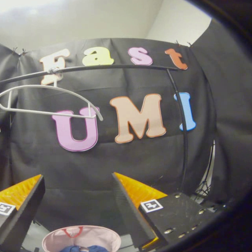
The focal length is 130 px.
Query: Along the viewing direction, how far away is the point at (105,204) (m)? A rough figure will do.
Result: About 0.67 m.
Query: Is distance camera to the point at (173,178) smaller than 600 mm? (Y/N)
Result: N
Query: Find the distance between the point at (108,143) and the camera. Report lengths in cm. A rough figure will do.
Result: Roughly 74 cm from the viewpoint.
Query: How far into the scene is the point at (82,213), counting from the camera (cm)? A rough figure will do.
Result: Roughly 62 cm.
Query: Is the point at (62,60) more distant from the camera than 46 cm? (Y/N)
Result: Y
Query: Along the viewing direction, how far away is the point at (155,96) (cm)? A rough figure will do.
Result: I'd say 85 cm.
